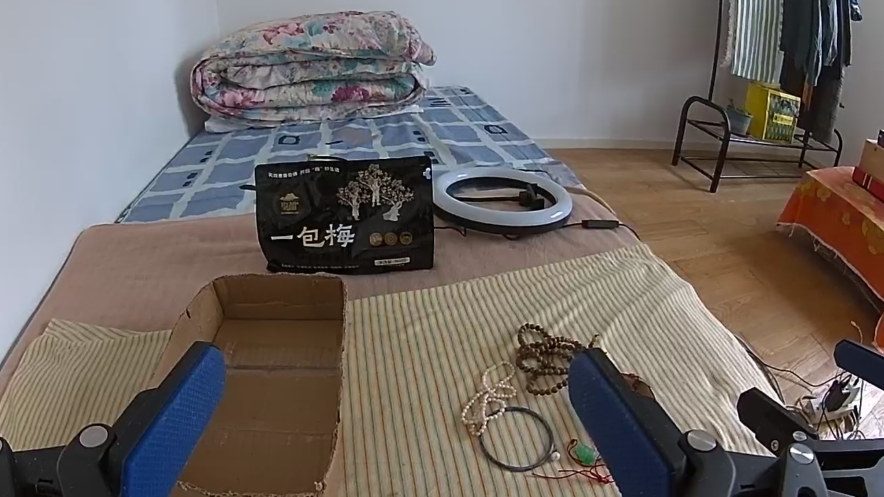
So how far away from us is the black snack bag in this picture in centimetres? It's 55.8 cm away.
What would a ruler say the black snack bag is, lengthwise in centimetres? 23.7 cm, roughly.
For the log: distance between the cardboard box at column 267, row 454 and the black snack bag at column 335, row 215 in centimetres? Roughly 32.0 cm in a straight line.
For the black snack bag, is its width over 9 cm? yes
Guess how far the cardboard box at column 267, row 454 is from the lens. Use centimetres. Roughly 32.6 cm from the viewpoint.
